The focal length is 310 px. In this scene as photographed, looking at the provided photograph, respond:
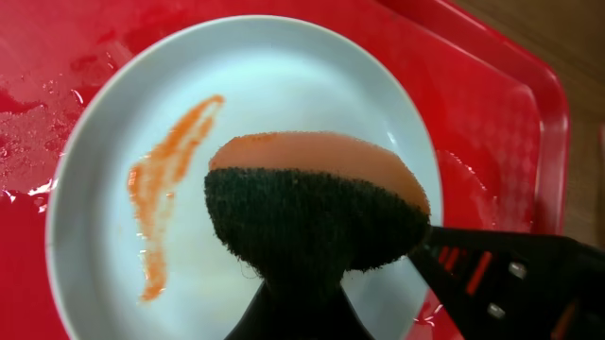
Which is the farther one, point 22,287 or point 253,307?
point 22,287

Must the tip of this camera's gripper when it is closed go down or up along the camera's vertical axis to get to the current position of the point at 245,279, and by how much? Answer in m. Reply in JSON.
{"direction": "down", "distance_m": 0.020}

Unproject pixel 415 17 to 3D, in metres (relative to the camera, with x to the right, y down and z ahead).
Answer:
(0.074, -0.101, 0.199)

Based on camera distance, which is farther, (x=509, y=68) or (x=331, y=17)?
(x=509, y=68)

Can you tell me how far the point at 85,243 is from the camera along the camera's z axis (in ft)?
0.404

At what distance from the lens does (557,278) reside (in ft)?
0.404

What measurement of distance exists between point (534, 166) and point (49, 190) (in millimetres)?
327

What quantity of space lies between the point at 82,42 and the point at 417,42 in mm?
187

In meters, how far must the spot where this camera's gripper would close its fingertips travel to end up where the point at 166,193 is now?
0.077

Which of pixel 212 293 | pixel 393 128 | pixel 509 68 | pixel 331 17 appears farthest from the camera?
pixel 509 68

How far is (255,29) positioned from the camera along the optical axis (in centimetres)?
14.8

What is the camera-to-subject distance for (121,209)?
0.427ft

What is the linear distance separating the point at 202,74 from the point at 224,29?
0.023 metres

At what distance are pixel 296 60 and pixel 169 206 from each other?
97 millimetres

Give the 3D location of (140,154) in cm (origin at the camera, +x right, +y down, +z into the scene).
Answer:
(-7.1, -0.7, 13.3)

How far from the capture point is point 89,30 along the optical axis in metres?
0.126

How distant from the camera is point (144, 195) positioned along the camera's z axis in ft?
0.439

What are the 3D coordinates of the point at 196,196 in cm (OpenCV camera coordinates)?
(-5.0, 1.2, 14.2)

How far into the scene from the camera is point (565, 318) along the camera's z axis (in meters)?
0.121

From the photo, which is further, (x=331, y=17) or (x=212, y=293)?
(x=331, y=17)

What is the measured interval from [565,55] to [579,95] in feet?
0.142

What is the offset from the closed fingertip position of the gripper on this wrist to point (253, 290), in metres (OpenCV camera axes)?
(-0.024, 0.026, 0.058)

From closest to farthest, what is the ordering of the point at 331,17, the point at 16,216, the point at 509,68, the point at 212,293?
the point at 16,216, the point at 212,293, the point at 331,17, the point at 509,68

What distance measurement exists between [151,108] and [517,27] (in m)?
0.293

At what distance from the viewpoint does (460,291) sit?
0.503 feet

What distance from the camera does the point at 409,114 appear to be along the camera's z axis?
19.7 centimetres

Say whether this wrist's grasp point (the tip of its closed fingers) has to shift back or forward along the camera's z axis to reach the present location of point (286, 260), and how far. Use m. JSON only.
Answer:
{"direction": "back", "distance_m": 0.029}
